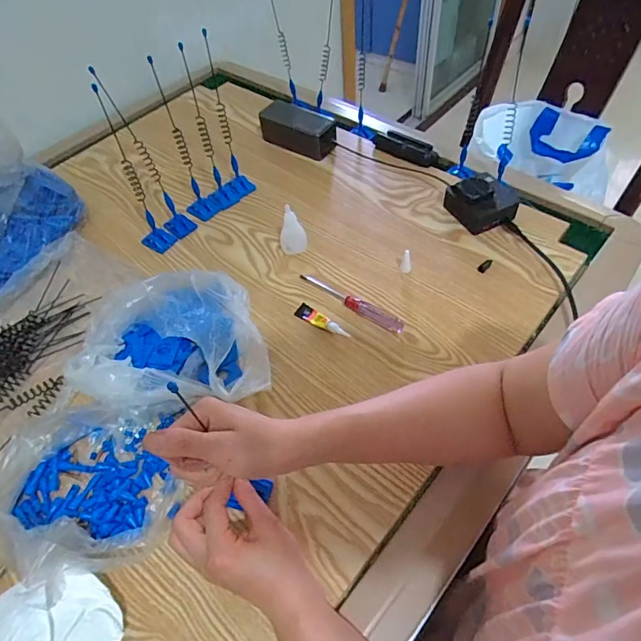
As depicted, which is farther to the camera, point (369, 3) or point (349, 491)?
point (369, 3)

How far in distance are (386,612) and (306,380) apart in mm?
235

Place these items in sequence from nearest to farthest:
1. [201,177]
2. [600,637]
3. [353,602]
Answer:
[600,637]
[353,602]
[201,177]

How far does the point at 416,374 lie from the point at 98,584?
0.36m

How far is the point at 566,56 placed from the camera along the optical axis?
93.9cm

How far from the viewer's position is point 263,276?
62.4 centimetres

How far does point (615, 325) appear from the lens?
27.7cm

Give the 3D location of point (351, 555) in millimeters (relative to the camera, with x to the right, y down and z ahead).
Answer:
(29, 214, 413)

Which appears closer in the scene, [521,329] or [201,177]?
[521,329]

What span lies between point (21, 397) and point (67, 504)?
0.16 meters

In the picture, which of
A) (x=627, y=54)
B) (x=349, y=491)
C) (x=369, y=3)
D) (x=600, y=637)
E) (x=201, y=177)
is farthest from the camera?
(x=369, y=3)

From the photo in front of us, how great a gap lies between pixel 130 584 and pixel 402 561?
9.75 inches

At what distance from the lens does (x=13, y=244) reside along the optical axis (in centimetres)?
60.8

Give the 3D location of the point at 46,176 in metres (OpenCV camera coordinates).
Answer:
(-0.408, -0.214, 0.674)

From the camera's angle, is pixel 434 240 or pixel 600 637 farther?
pixel 434 240

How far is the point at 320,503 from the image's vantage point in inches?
17.30

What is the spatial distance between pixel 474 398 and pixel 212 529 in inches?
9.51

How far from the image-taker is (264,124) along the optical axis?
780 millimetres

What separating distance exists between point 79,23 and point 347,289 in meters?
0.82

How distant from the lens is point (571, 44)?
0.94 metres

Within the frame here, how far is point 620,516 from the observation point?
24.2cm

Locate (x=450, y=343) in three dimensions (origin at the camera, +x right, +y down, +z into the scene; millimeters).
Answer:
(154, 27, 537)

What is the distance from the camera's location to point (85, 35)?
36.48 inches
